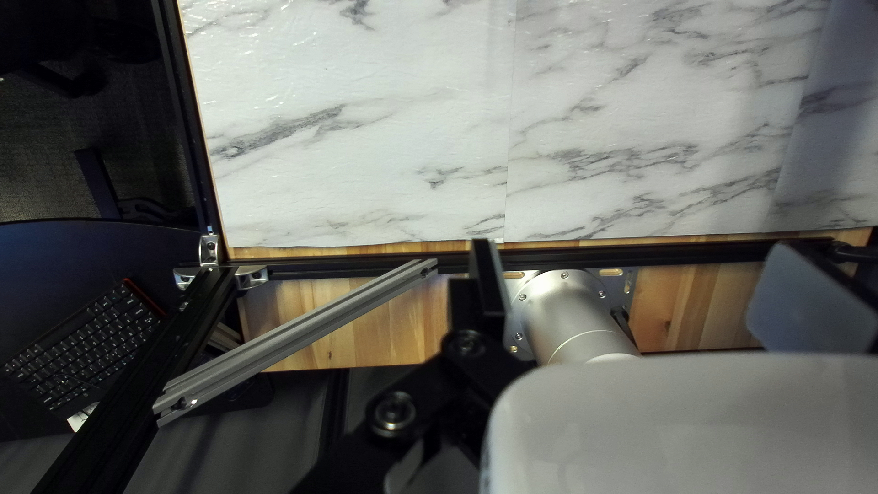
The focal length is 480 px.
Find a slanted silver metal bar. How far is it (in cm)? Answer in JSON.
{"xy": [215, 376], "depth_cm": 37.0}
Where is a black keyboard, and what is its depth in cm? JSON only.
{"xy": [68, 366], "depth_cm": 78.3}
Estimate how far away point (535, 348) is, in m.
0.53
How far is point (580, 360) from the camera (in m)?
0.44
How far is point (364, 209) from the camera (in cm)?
52.1
